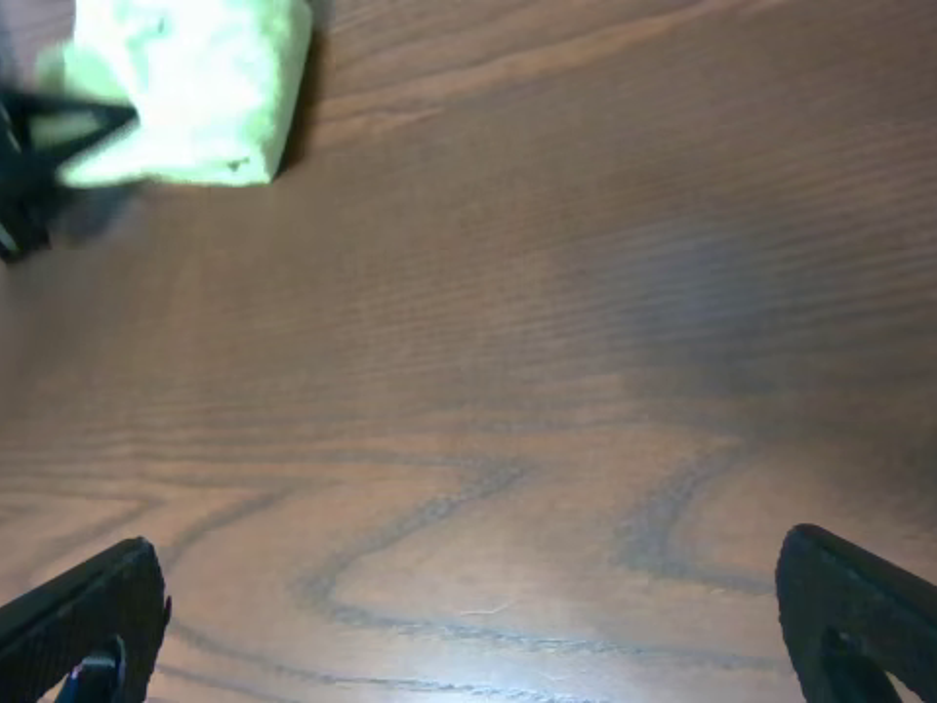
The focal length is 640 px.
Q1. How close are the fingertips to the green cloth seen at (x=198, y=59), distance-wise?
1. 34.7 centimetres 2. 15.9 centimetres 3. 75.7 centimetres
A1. 1. 34.7 centimetres

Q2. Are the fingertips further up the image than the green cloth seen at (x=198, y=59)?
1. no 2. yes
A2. 1. no

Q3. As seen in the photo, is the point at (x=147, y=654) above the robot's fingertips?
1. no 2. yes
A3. 1. no

